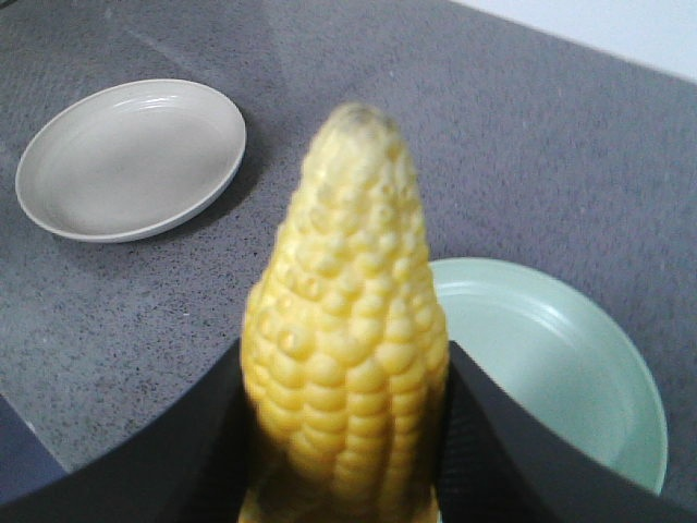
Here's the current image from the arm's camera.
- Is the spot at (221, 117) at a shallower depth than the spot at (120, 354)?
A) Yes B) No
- B)
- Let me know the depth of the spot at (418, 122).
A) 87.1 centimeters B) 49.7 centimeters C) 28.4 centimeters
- B)
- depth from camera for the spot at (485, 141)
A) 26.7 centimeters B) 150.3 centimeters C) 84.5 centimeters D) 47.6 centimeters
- D)
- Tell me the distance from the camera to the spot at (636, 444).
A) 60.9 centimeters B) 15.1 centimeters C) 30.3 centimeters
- C)
